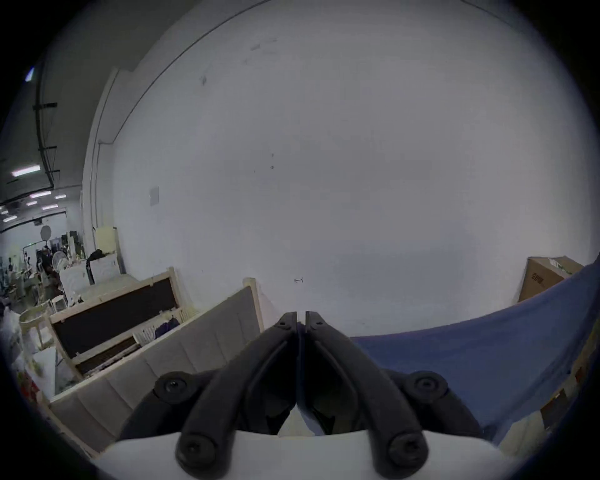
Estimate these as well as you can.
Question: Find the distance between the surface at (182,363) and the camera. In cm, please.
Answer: Approximately 45.4cm

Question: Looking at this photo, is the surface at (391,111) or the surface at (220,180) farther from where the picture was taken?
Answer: The surface at (220,180)

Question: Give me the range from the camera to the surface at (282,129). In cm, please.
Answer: Approximately 72.4cm

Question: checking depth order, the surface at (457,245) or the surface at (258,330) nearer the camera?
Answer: The surface at (457,245)

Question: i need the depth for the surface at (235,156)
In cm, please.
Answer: Approximately 84.3cm

